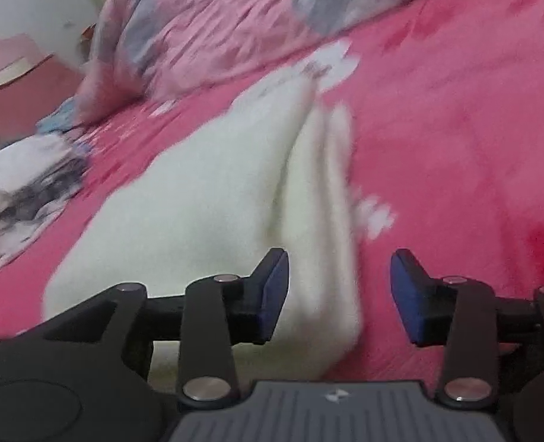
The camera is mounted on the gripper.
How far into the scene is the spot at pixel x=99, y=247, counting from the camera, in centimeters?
29.3 cm, roughly.

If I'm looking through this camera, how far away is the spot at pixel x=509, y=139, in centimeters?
Estimated at 22.8 cm.

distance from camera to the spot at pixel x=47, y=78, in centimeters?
Close to 167.5 cm.

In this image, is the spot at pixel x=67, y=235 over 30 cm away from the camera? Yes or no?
yes

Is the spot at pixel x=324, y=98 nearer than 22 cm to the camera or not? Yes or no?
no

